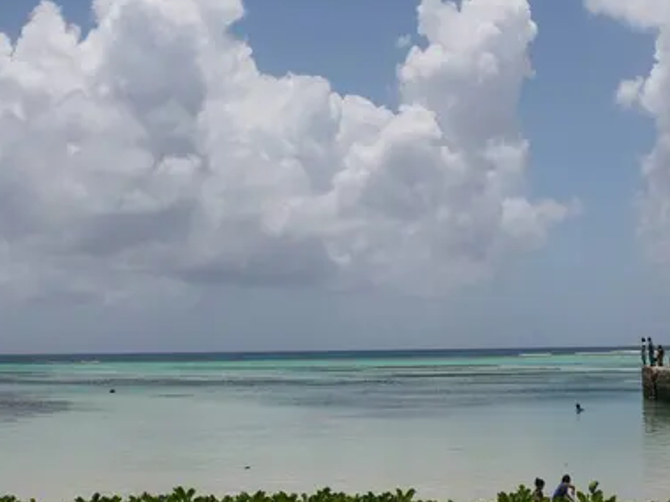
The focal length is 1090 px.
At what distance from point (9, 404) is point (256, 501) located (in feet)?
203

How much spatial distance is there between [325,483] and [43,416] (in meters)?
32.2

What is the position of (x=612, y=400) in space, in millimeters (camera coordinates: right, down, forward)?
(17570, 9490, 68188)

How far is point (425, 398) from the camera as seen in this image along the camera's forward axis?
73554 millimetres

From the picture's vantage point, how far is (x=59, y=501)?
2751cm

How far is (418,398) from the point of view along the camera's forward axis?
73.5 metres

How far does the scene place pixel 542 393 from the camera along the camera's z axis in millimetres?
77862

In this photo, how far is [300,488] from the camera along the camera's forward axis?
29.2 metres

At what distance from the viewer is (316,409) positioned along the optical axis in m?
62.3

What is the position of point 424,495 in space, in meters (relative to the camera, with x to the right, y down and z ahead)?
(2.22, 6.09, 27.10)

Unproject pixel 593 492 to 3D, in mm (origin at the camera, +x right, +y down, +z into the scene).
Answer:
(3117, 2915, 13042)

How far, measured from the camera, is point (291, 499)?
13.1 meters

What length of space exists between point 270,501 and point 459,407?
50618 millimetres

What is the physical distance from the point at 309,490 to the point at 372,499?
15.9 metres

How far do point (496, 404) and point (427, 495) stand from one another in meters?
39.3

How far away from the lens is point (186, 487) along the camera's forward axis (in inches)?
1167

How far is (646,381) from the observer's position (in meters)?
68.2
